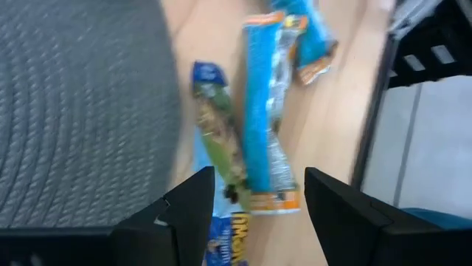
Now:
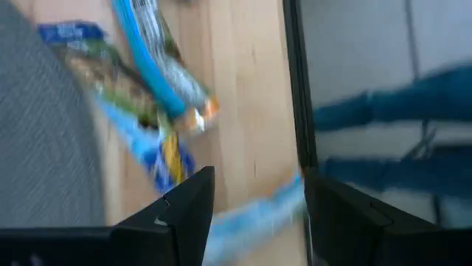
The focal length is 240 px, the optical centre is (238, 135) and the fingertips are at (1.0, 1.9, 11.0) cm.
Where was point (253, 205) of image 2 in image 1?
out of view
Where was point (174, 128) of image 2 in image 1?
[250, 206]
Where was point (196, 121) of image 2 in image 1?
[272, 207]
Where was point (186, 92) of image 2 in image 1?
[277, 179]
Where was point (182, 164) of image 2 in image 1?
[245, 251]
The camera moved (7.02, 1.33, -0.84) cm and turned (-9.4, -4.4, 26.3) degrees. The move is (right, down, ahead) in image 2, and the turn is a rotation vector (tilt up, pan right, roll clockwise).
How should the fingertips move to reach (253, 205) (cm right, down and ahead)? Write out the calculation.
Same point in image 1: out of view, so can't triangulate
Estimated depth ~ 15.6 cm
Right of the camera = (x - centre x) * depth / focal length = (253 - 238) * 15.6 / 240 = 1.0 cm
Down from the camera = (y - centre y) * depth / focal length = (205 - 135) * 15.6 / 240 = 4.5 cm
Offset = (right, down, depth) - fingertips = (1.0, 4.5, 15.6) - (1.0, 1.9, 11.0) = (0.0, 2.6, 4.6) cm
Between the fingers? no
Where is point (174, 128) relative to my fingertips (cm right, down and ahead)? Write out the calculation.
Same point in image 1: (250, 206)
Lens distortion: small
Without the rotation = (250, 206) rotated by (9.4, 4.4, -26.3) degrees = (288, 150)
Parallax in x = 288 - 174 = 114 px
Pixels from centre = 288 - 238 = 50 px
Depth = (focal length * move right - pixels from centre * move ahead) / parallax = (240 * 7.02 - 50 * (-0.84)) / 114 = (1684.8 - (-42)) / 114 = 1726.8 / 114 = 15.1 cm
Right of the camera = (x - centre x) * depth / focal length = (174 - 238) * 15.1 / 240 = -4.0 cm
Down from the camera = (y - centre y) * depth / focal length = (128 - 135) * 15.1 / 240 = -0.4 cm
Offset = (right, down, depth) - fingertips = (-4.0, -0.4, 15.1) - (1.0, 1.9, 11.0) = (-5.0, -2.3, 4.1) cm
Between the fingers? no
